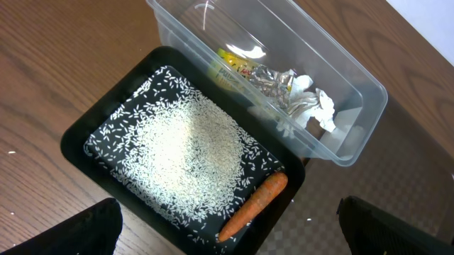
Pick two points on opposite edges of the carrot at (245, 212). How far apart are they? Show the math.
Physical size: about 12.8 cm
Opposite edges: (218, 240), (284, 174)
Apparent size = sqrt((284 - 218)^2 + (240 - 174)^2) = 93 px
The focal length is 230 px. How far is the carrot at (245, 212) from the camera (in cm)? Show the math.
Depth = focal length * physical size / apparent size = 230 * 12.8 / 93 = 31.7 cm
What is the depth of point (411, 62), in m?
0.466
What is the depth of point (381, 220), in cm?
7.1
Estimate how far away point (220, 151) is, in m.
0.336
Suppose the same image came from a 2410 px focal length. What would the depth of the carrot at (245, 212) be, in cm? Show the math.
Depth = focal length * physical size / apparent size = 2410 * 12.8 / 93 = 331.7 cm
